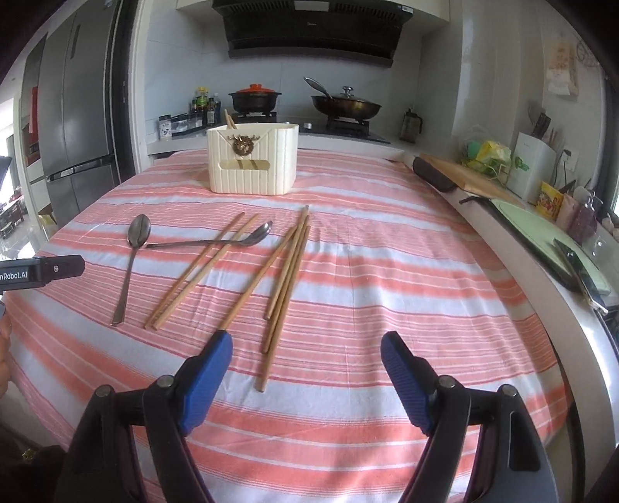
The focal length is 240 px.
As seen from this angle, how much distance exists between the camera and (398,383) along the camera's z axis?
89 mm

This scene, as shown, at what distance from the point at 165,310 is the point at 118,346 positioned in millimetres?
60

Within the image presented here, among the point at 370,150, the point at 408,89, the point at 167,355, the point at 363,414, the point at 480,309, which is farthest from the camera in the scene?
the point at 408,89

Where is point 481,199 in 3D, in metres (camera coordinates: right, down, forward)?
(0.339, -0.132, 0.352)

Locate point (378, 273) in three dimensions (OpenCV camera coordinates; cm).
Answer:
(8.3, 0.7, 26.3)

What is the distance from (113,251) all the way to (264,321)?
0.262m

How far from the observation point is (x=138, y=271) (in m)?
0.236

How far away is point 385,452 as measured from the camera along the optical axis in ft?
0.368

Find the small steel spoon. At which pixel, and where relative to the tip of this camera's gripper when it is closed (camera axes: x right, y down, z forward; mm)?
(217, 242), offset (-112, -68, 153)

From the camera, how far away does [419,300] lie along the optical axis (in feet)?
0.764

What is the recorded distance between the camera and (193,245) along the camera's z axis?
0.280m

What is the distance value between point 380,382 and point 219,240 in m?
0.244

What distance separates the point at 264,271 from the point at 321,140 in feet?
2.210

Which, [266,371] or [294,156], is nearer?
[266,371]

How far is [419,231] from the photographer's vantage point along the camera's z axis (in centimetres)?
35.3

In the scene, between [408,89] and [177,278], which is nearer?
[177,278]

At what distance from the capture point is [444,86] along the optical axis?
2.302 feet

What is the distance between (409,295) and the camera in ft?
0.781
